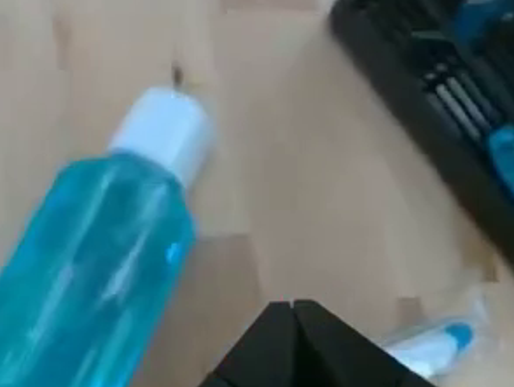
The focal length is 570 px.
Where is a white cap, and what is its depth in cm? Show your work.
Pixel: (165, 132)
Edges: (129, 112), (206, 151)
Size in pixels = √((206 - 129)² + (151 - 112)²) = 86 px
Real size ≈ 2.2 cm
Depth = focal length × real size / size in pixels = 570 × 2.2 / 86 = 14.6 cm
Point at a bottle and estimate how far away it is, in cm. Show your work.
Pixel: (41, 368)
Edges: (22, 241), (155, 321)
Size in pixels = √((155 - 22)² + (321 - 241)²) = 155 px
Real size ≈ 3.4 cm
Depth = focal length × real size / size in pixels = 570 × 3.4 / 155 = 12.5 cm
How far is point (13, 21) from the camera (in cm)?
15.2
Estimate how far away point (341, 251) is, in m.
0.17
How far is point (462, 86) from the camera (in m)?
0.18
